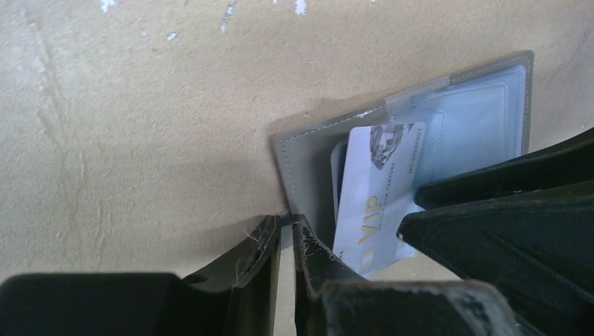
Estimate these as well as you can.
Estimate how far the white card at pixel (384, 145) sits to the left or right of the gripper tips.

Roughly 4.7 cm to the right.

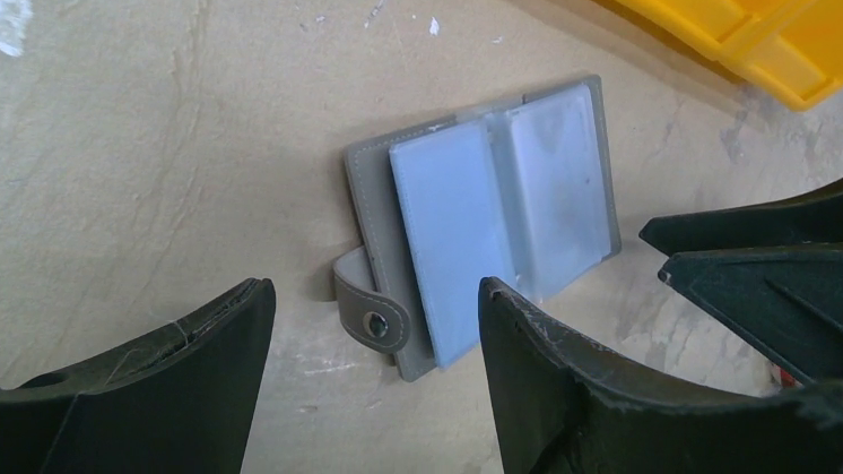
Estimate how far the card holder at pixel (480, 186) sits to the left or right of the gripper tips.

Roughly 4.3 cm to the right.

